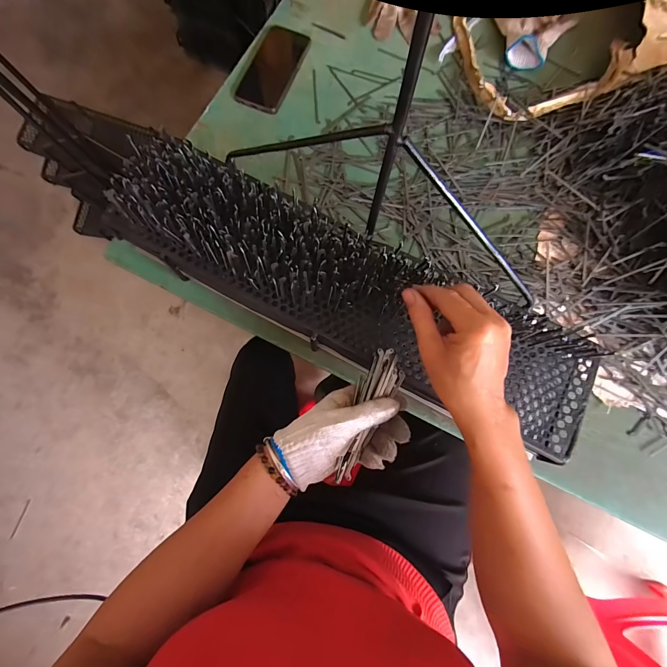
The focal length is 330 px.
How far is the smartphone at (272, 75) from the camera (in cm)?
55.2
